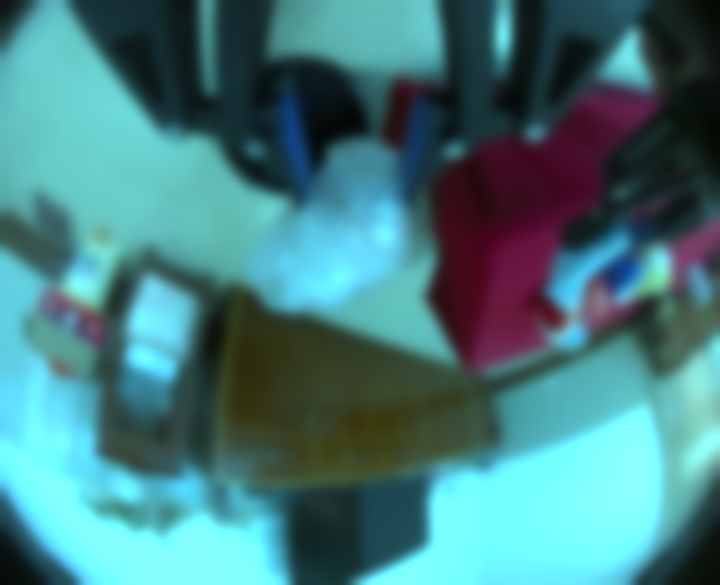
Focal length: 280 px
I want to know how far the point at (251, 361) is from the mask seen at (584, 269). Approximately 101.2 centimeters.
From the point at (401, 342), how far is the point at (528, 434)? Approximately 199.4 centimeters.
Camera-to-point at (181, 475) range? Approximately 54.3 centimeters.
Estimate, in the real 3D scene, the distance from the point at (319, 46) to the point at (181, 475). Approximately 118.4 centimeters.
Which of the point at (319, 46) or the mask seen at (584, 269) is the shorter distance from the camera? The mask seen at (584, 269).
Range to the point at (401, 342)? Approximately 158.5 centimeters.
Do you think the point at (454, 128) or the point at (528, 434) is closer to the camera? The point at (454, 128).
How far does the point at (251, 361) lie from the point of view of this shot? Approximately 92.8 centimeters.
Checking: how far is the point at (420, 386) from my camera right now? Approximately 159.4 centimeters.
